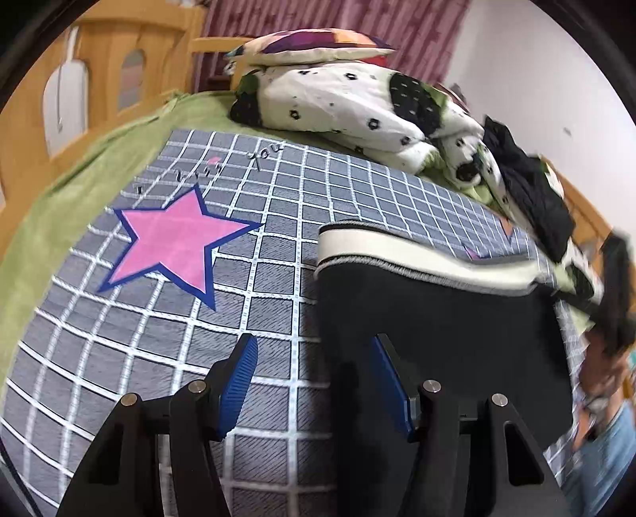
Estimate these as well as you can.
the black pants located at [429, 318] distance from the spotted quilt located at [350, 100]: 17.9 inches.
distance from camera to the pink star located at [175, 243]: 8.7 inches.
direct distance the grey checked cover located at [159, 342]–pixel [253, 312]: 3.3 inches.
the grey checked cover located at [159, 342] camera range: 6.1 inches.
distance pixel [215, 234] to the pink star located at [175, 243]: 1.7 inches.
